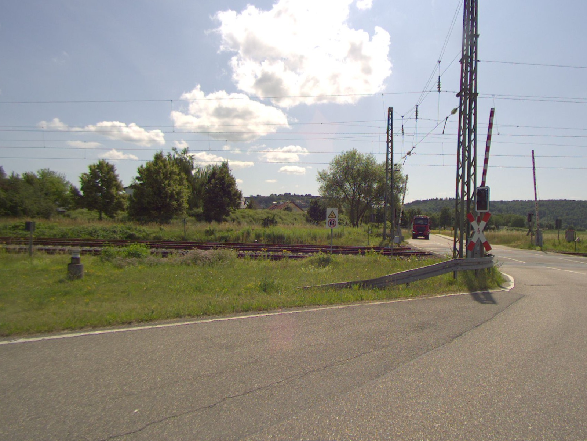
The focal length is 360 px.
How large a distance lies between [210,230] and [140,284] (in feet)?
79.4

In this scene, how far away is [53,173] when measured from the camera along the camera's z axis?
60.7 metres

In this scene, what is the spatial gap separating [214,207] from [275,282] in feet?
154

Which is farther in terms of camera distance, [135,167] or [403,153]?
[135,167]

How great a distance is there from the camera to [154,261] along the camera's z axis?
565 inches

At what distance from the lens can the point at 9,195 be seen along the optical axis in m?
43.6

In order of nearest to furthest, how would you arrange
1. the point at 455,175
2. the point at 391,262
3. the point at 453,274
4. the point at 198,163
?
the point at 453,274, the point at 391,262, the point at 455,175, the point at 198,163

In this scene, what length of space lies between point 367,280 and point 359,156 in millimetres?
46580

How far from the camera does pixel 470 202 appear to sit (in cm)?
1313

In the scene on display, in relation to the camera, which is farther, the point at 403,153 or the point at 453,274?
the point at 403,153

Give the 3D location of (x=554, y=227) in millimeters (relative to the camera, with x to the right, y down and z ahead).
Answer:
(22935, 608, 30366)

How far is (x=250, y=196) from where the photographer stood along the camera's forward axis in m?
73.9

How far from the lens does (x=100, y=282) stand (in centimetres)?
912

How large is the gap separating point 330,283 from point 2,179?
50.7 meters

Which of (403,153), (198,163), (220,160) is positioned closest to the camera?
(403,153)

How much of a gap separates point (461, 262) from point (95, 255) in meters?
14.2

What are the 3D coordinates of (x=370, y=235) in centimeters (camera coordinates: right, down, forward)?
(675, 120, 3110)

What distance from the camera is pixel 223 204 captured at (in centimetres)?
4888

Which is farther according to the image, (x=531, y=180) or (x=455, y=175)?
(x=531, y=180)

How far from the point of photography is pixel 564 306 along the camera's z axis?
6748 millimetres

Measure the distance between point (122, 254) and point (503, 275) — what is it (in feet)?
46.8

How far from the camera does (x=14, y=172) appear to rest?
46.0m

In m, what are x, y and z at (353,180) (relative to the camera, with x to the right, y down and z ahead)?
(9.44, -5.89, 55.79)
